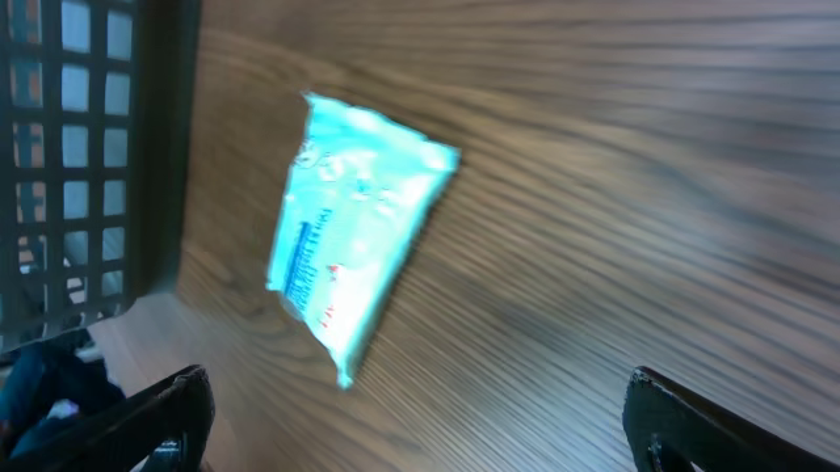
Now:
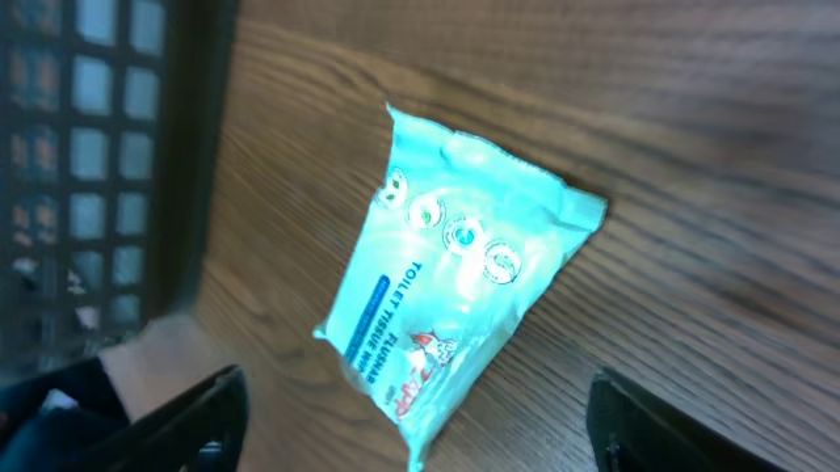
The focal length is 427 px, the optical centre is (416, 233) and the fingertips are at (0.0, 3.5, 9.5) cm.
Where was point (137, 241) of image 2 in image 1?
[119, 220]
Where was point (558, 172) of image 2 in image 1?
[425, 131]
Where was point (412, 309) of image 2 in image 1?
[327, 246]
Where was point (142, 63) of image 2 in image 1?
[117, 68]
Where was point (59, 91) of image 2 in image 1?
[49, 94]
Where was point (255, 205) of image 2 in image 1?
[221, 187]
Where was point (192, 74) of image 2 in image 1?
[161, 76]
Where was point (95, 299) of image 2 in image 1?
[82, 271]
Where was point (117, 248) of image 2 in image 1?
[103, 228]
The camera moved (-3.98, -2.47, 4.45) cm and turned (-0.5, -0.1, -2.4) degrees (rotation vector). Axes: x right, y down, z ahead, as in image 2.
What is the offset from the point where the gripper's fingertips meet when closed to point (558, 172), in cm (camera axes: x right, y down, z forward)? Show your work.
Match in image 1: (425, 131)
Lens distortion: small
With the camera's turn undone = (425, 131) rotated by (0.5, 0.1, 2.4) degrees = (430, 128)
Parallax in x = 430 - 558 = -128 px
Pixels from centre = 430 - 416 = 14 px
Depth = (focal length * move right - pixels from centre * move ahead) / parallax = (427 * (-3.98) - 14 * 4.45) / (-128) = (-1699.46 - 62.3) / (-128) = -1761.76 / (-128) = 13.8 cm
Right of the camera = (x - centre x) * depth / focal length = (558 - 416) * 13.8 / 427 = 4.6 cm
Down from the camera = (y - centre y) * depth / focal length = (172 - 233) * 13.8 / 427 = -2.0 cm
From the fingertips = (right, down, depth) - fingertips = (4.6, -2.0, 13.8) - (0.0, 3.5, 9.5) = (4.6, -5.5, 4.3) cm
If I closed now, would that point be between the fingertips? no
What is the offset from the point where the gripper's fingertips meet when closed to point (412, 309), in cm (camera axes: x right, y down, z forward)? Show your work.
Match in image 1: (327, 246)
Lens distortion: small
With the camera's turn undone = (327, 246) rotated by (0.5, 0.1, 2.4) degrees = (327, 239)
Parallax in x = 327 - 412 = -85 px
Pixels from centre = 327 - 416 = -89 px
Depth = (focal length * move right - pixels from centre * move ahead) / parallax = (427 * (-3.98) - (-89) * 4.45) / (-85) = (-1699.46 - (-396.05)) / (-85) = -1303.41 / (-85) = 15.3 cm
Right of the camera = (x - centre x) * depth / focal length = (412 - 416) * 15.3 / 427 = -0.1 cm
Down from the camera = (y - centre y) * depth / focal length = (309 - 233) * 15.3 / 427 = 2.7 cm
From the fingertips = (right, down, depth) - fingertips = (-0.1, 2.7, 15.3) - (0.0, 3.5, 9.5) = (-0.1, -0.8, 5.8) cm
If I closed now, would that point be between the fingertips? no
